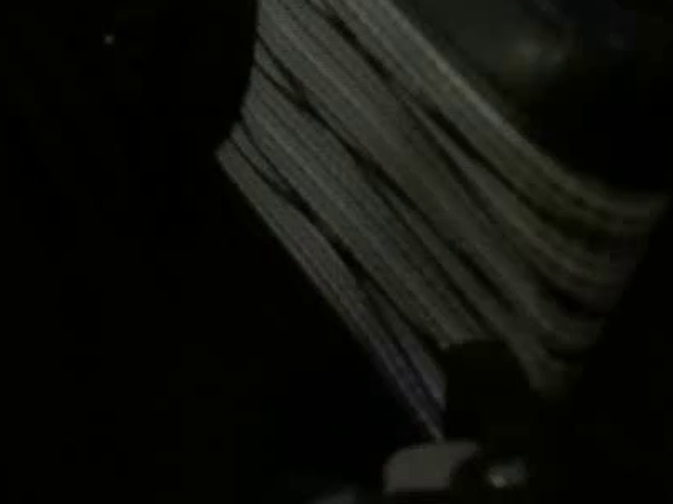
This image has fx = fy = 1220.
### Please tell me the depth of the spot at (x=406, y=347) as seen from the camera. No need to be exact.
18 cm.

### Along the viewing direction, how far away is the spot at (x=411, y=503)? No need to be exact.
12 cm.

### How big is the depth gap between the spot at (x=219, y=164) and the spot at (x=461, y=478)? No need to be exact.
8 cm.

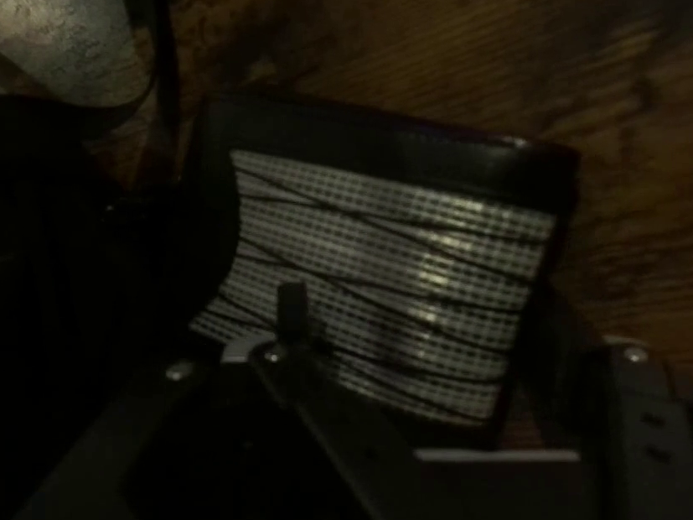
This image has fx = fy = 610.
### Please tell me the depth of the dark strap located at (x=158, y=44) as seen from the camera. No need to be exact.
23 cm.

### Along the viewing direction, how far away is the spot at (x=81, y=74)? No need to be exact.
26 cm.

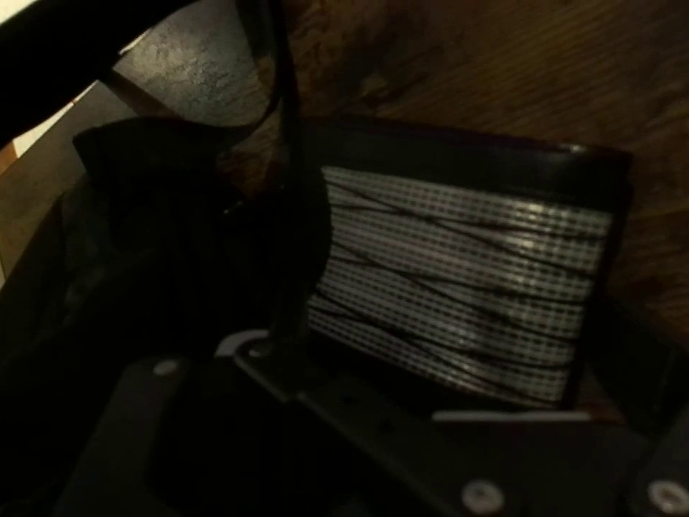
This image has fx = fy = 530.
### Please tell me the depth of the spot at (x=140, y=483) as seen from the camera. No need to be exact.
8 cm.

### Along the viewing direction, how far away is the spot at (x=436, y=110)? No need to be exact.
18 cm.

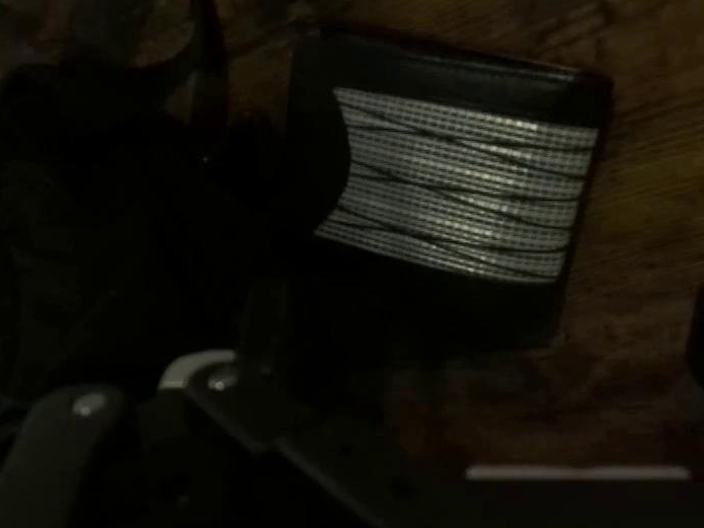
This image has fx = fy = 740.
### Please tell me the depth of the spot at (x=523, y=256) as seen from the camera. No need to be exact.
27 cm.

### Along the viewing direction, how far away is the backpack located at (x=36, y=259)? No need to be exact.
32 cm.

